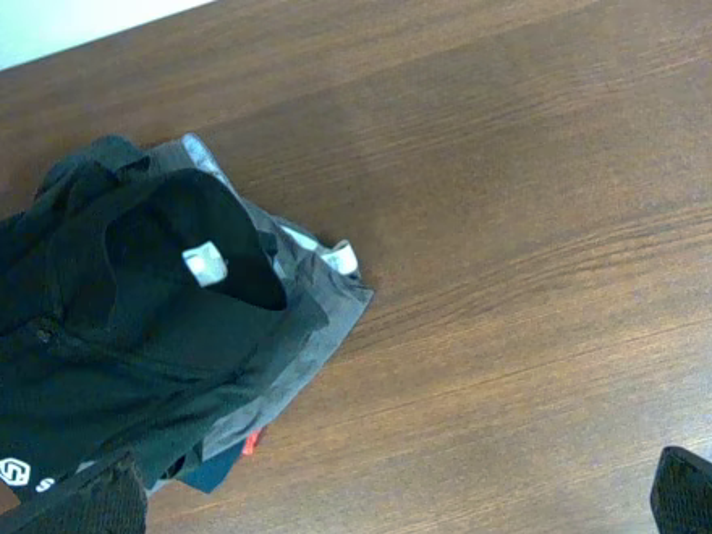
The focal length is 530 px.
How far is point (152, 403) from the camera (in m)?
0.364
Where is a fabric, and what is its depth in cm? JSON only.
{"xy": [104, 356], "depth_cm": 34.4}
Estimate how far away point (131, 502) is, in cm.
9.2
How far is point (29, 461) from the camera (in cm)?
33.5
